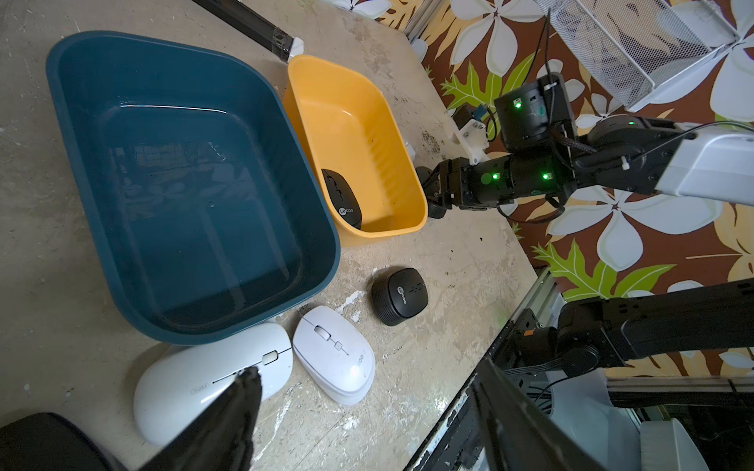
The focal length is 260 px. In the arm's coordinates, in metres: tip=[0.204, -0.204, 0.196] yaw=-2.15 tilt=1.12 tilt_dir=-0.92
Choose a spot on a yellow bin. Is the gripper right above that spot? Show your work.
Yellow bin: pixel (336, 105)
Going straight down, the gripper lands at: (251, 392)
Error right in the picture ≈ 0.037 m
Error up in the picture ≈ 0.369 m
Picture right, in the arm's axes = (cos(yaw), sin(yaw)) = (cos(-2.15), sin(-2.15)) = (-0.547, -0.837)
Picture up, in the arm's axes = (-sin(yaw), cos(yaw)) = (0.837, -0.547)
Move = error right · picture right + error up · picture up = 0.037 · (-0.547, -0.837) + 0.369 · (0.837, -0.547) = (0.289, -0.233) m
Goal = tip + move = (0.204, -0.204) + (0.289, -0.233) = (0.493, -0.437) m
Distance to move = √(0.289² + (-0.233)²) = 0.371 m
Lined up (within 0.02 m)? 0.371 ≥ 0.02, so no
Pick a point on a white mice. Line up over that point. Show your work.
White mice: pixel (182, 383)
Going straight down, the gripper lands at: (251, 392)
Error right in the picture ≈ -0.053 m
Error up in the picture ≈ 0.004 m
Picture right, in the arm's axes = (cos(yaw), sin(yaw)) = (cos(-2.15), sin(-2.15)) = (-0.547, -0.837)
Picture up, in the arm's axes = (-sin(yaw), cos(yaw)) = (0.837, -0.547)
Move = error right · picture right + error up · picture up = -0.053 · (-0.547, -0.837) + 0.004 · (0.837, -0.547) = (0.032, 0.042) m
Goal = tip + move = (0.204, -0.204) + (0.032, 0.042) = (0.236, -0.162) m
Distance to move = √(0.032² + 0.042²) = 0.053 m
Lined up already (within 0.02 m)? 0.053 ≥ 0.02, so no
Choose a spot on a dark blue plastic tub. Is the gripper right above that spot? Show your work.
Dark blue plastic tub: pixel (213, 229)
Going straight down, the gripper lands at: (251, 392)
Error right in the picture ≈ -0.065 m
Error up in the picture ≈ 0.127 m
Picture right, in the arm's axes = (cos(yaw), sin(yaw)) = (cos(-2.15), sin(-2.15)) = (-0.547, -0.837)
Picture up, in the arm's axes = (-sin(yaw), cos(yaw)) = (0.837, -0.547)
Move = error right · picture right + error up · picture up = -0.065 · (-0.547, -0.837) + 0.127 · (0.837, -0.547) = (0.142, -0.015) m
Goal = tip + move = (0.204, -0.204) + (0.142, -0.015) = (0.346, -0.219) m
Distance to move = √(0.142² + (-0.015)²) = 0.143 m
Lined up (within 0.02 m)? 0.143 ≥ 0.02, so no
